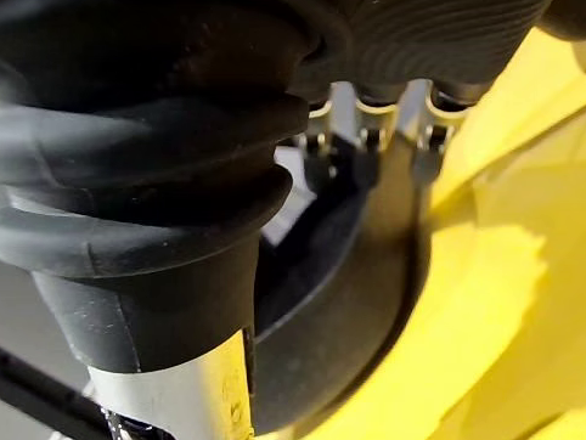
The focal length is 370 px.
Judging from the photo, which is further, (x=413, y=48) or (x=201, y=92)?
(x=413, y=48)

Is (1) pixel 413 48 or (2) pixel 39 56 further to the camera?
(1) pixel 413 48

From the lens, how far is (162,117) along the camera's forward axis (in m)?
0.05

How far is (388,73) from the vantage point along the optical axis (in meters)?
0.09

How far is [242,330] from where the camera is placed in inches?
3.56

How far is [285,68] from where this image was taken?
0.06 meters

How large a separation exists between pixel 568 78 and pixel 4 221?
20.2 centimetres

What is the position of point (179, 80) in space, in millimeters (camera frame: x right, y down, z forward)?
(-16, -20, 54)

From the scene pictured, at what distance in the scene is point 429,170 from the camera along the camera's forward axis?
0.503 ft

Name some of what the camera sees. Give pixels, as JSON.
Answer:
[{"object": "housing", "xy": [339, 280]}]

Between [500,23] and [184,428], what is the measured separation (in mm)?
115

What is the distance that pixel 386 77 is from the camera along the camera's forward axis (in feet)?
0.30

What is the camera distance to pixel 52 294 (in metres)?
0.08

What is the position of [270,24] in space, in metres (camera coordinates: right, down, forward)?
(-0.003, -0.030, 0.057)

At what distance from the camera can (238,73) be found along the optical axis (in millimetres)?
59

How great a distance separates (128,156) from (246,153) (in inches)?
0.75

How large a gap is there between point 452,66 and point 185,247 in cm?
7.2

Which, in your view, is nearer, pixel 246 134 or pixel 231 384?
pixel 246 134
